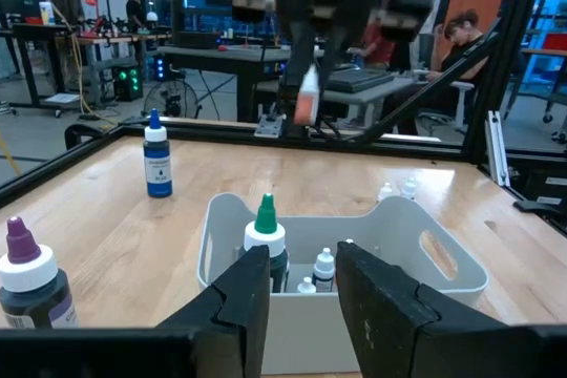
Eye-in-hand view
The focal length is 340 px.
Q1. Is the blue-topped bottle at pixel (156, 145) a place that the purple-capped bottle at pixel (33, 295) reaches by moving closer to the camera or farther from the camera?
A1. farther

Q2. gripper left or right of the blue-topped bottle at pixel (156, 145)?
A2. right

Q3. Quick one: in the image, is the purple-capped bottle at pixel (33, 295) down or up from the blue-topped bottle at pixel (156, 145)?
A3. down

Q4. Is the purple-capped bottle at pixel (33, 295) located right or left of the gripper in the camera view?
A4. left

